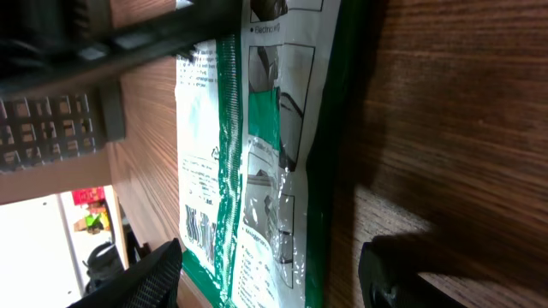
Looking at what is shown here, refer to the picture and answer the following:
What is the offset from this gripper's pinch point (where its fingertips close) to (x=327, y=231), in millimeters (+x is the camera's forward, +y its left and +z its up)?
(13, -22, 5)

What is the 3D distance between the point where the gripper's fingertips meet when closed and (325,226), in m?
0.025

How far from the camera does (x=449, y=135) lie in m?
0.069

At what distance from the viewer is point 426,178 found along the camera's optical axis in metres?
0.076

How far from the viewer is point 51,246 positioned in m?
2.226

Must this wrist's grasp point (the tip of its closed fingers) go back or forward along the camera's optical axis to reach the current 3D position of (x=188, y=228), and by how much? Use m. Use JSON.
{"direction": "forward", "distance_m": 0.129}

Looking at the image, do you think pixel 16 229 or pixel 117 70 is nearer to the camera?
pixel 117 70

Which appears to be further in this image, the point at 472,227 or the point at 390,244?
the point at 390,244

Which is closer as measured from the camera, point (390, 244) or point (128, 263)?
point (390, 244)

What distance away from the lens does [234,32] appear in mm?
114

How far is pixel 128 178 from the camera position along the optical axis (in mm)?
511

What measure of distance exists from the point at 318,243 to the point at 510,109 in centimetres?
7.3

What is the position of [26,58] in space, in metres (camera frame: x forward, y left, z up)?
(0.079, 0.070, 0.027)

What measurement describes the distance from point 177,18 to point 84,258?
281.8cm

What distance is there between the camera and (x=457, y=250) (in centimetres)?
7.3

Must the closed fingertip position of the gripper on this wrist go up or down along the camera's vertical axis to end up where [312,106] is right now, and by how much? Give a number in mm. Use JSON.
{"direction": "up", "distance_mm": 50}

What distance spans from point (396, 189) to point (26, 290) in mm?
3102

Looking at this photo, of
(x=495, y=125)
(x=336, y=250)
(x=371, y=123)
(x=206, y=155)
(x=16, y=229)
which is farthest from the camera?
(x=16, y=229)

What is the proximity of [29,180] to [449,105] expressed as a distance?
88.9 cm

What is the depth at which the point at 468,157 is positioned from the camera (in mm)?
67

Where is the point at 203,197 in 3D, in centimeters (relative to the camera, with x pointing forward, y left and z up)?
(19.3, 4.7, -3.1)

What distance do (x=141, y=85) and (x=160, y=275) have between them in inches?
11.24

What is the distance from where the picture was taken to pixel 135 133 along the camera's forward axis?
388 millimetres

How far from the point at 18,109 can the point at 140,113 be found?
16.8cm

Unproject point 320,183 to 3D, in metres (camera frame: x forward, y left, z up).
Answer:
(0.098, -0.018, -0.011)

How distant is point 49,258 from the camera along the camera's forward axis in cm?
223.7

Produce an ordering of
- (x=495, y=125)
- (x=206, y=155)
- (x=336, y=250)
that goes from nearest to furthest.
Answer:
(x=495, y=125) < (x=336, y=250) < (x=206, y=155)
